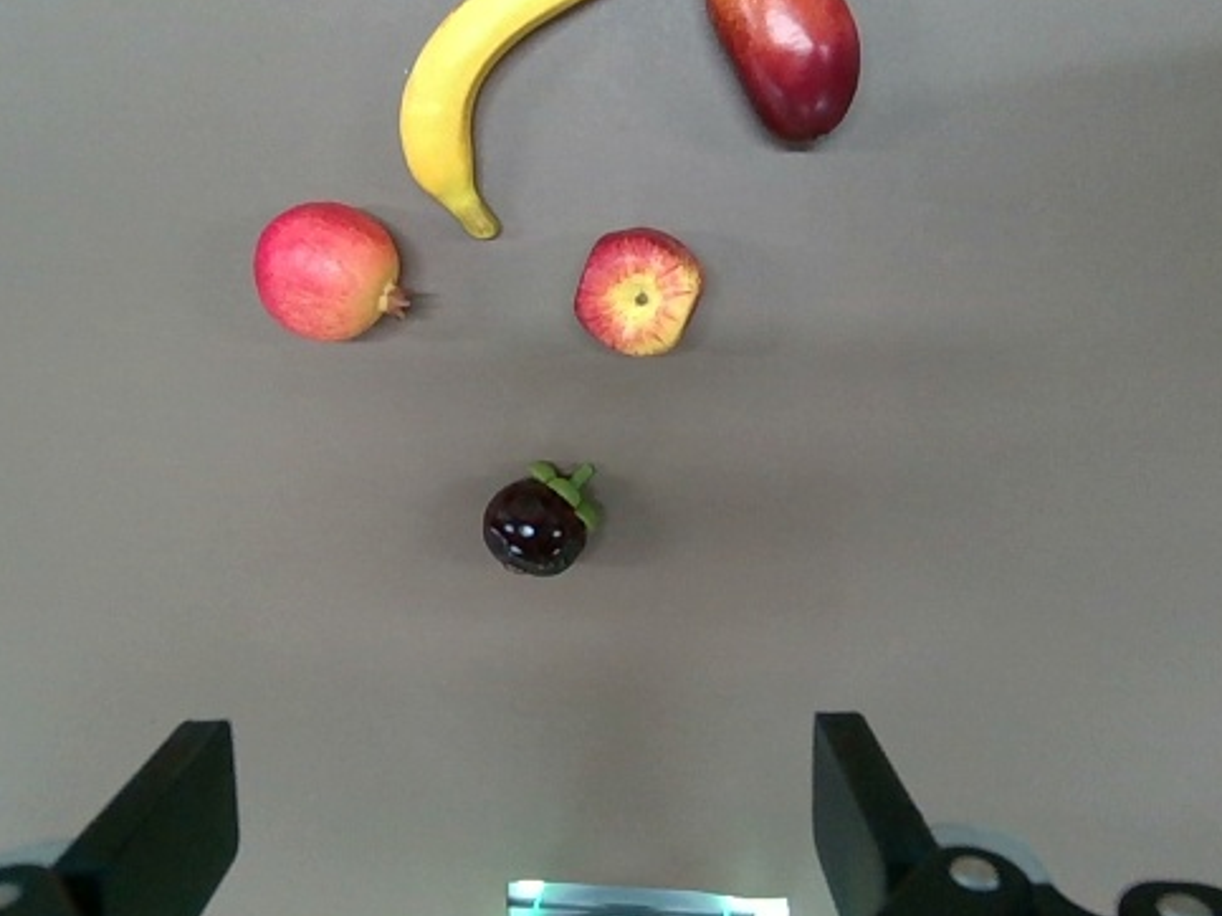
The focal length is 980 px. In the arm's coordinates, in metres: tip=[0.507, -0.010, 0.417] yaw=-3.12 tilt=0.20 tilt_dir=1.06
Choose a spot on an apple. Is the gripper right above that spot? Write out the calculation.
Apple: pixel (638, 294)
Spot straight below the gripper: (644, 306)
Error right in the image ≈ -0.003 m
Error up in the image ≈ 0.006 m
Image right, in the arm's axes = (cos(yaw), sin(yaw)) = (cos(-3.12), sin(-3.12)) = (-1.000, -0.022)
Image up, in the arm's axes = (-sin(yaw), cos(yaw)) = (0.022, -1.000)
Move = error right × image right + error up × image up = -0.003 × (-1.000, -0.022) + 0.006 × (0.022, -1.000) = (0.003, -0.006) m
Target = tip + move = (0.507, -0.010) + (0.003, -0.006) = (0.510, -0.016) m
Distance to move = √(0.003² + (-0.006)²) = 0.007 m
Lined up (within 0.02 m)? 0.007 < 0.02, so yes
